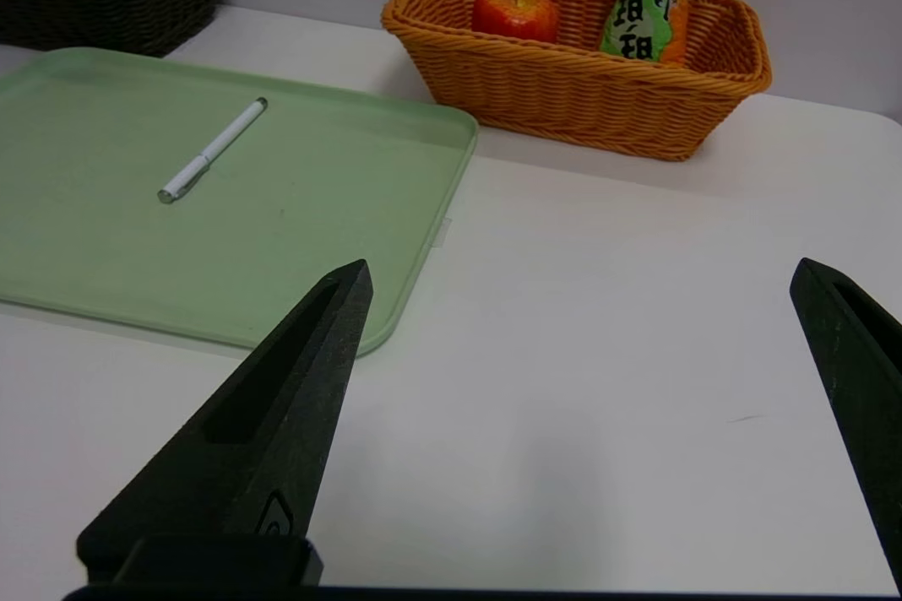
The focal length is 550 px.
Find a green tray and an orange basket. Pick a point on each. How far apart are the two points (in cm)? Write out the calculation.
Green tray: pixel (327, 190), depth ≈ 38.5 cm
Orange basket: pixel (559, 91), depth ≈ 41.7 cm
Difference across the image ≈ 18.4 cm
Depth difference = 41.7 − 38.5 = 3.2 cm
Straight-line distance = √(difference across the image² + depth difference²) = √(18.4² + 3.2²) = 18.7 cm
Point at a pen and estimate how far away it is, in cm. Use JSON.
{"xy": [184, 180], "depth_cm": 36.6}
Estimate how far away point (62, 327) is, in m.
0.286
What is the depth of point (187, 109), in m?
0.437
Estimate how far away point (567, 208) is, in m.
0.404
